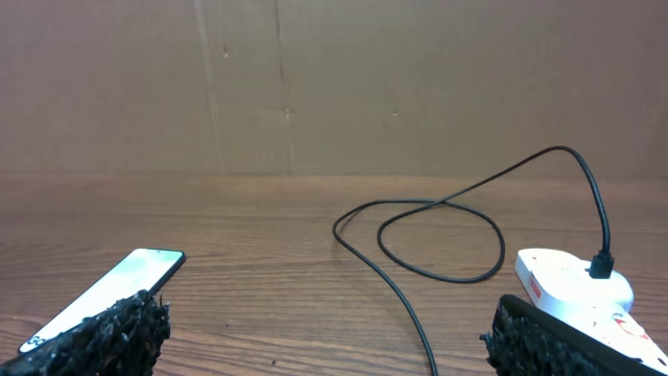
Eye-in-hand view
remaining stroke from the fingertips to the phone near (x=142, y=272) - 244 millimetres
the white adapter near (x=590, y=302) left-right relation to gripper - right
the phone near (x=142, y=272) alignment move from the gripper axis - 223 millimetres left; 184 millimetres down
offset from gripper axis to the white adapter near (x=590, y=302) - 206 millimetres right; 124 millimetres down
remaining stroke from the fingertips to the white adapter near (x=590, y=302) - 135 millimetres
